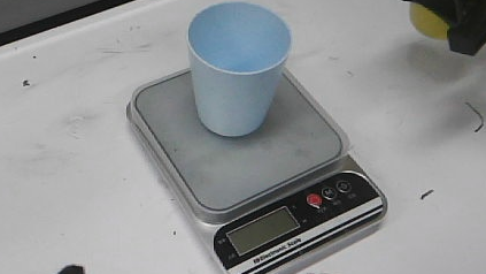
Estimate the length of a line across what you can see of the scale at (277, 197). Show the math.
True span ~ 14.3 cm
Edges: (182, 204), (327, 115)
Apparent span = sqrt((327 - 182)**2 + (204 - 115)**2) = 170 px
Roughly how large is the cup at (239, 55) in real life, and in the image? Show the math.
True span ~ 9.9 cm
Edges: (239, 2), (239, 135)
Apparent span = 135 - 2 = 133 px
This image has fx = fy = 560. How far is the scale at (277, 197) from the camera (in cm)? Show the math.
Distance from the camera = focal length * true span / apparent span = 560 * 14.3 / 170 = 47.1 cm
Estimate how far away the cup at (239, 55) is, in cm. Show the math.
Distance from the camera = focal length * true span / apparent span = 560 * 9.9 / 133 = 41.7 cm
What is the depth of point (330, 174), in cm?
45.3
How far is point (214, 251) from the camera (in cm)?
41.3
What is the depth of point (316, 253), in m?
0.42
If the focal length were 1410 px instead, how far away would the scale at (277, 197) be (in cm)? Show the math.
Distance from the camera = focal length * true span / apparent span = 1410 * 14.3 / 170 = 118.6 cm
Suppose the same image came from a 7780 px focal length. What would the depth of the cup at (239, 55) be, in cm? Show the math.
Distance from the camera = focal length * true span / apparent span = 7780 * 9.9 / 133 = 579.1 cm
